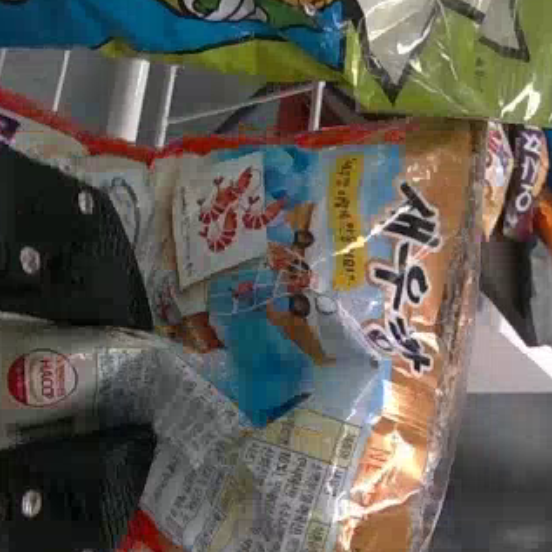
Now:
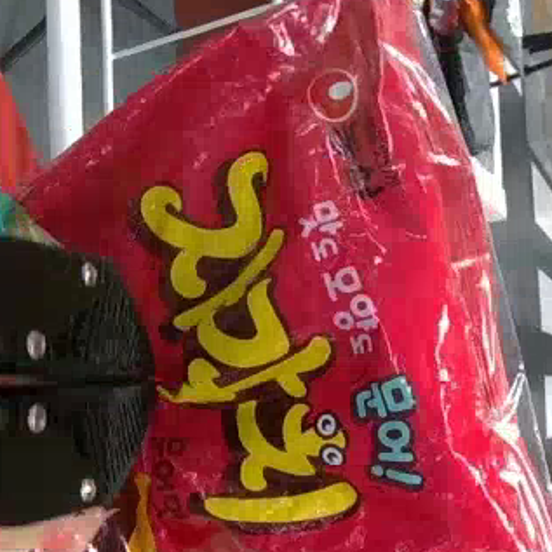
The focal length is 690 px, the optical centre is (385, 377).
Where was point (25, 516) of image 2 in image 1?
on the gripper
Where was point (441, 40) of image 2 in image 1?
[513, 247]
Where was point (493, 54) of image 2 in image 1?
out of view
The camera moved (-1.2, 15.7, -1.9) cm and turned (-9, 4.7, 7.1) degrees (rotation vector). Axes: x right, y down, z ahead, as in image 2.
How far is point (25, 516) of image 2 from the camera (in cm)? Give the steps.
Match in image 1: it moves with the camera, so can't triangulate
Estimated depth ≈ 11.9 cm
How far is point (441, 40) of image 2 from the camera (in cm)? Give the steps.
Match in image 1: (513, 247)
Lens distortion: small
Without the rotation = (513, 247) rotated by (9, -4.7, -7.1) degrees = (435, 121)
Parallax in y = 121 − 40 = 81 px
Pixels from centre = 121 − 377 = -256 px
Depth = (focal length × move down − pixels from centre × move ahead) / parallax = (690 × 15.7 − (-256) × (-1.9)) / 81 = (10833 − 486.4) / 81 = 10346.6 / 81 = 127.7 cm
